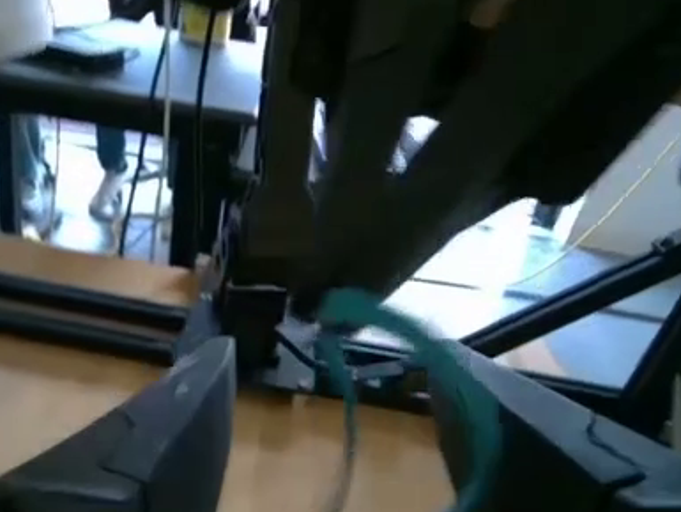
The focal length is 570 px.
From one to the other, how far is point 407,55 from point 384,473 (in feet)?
1.392

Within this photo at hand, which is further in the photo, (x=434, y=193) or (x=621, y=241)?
(x=621, y=241)

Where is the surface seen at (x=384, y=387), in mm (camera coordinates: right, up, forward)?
(38, -119, 529)

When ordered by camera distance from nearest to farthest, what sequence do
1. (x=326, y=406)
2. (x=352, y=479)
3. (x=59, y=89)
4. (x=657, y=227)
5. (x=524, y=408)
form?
(x=524, y=408), (x=352, y=479), (x=326, y=406), (x=59, y=89), (x=657, y=227)

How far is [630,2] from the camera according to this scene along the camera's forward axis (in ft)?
0.300

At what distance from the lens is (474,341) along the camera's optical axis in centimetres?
51.4

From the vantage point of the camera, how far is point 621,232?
128.86 inches

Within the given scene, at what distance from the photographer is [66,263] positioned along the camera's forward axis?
23.88 inches

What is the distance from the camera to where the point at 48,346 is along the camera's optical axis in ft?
1.618

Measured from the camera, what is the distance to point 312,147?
463 millimetres

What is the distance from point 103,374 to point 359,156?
455 mm

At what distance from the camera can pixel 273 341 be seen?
0.510m

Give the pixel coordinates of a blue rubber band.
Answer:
(476, 436)

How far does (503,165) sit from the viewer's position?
3.58 inches

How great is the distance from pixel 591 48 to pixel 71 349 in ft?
1.667

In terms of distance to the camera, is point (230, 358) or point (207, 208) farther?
point (207, 208)

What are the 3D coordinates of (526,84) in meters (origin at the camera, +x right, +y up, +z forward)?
(0.027, 0.026, 0.090)

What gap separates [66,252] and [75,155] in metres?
2.364
